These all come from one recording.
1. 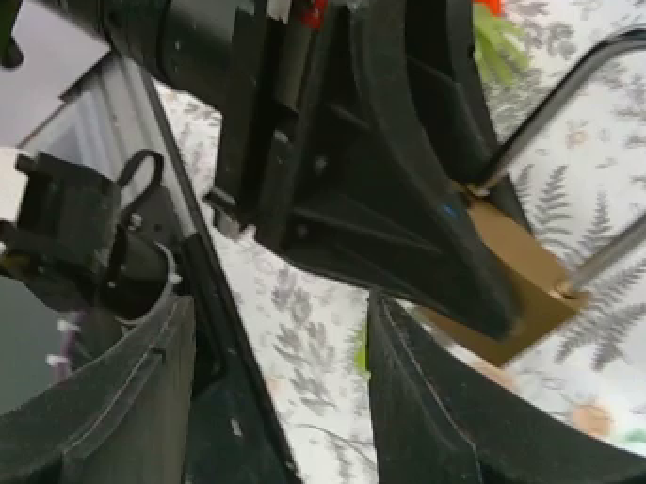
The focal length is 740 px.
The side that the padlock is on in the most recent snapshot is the right.
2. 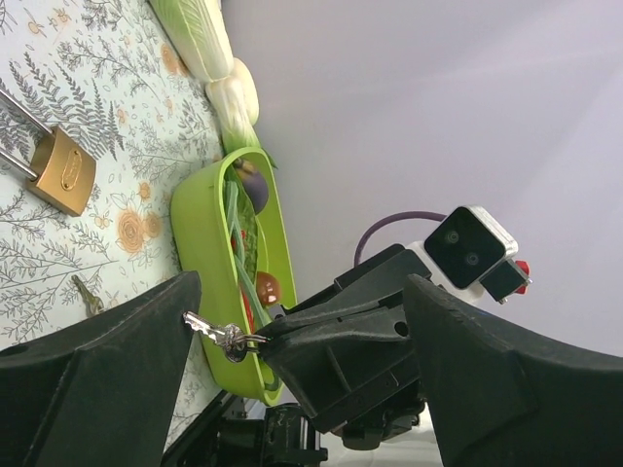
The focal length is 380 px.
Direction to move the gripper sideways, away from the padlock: right.
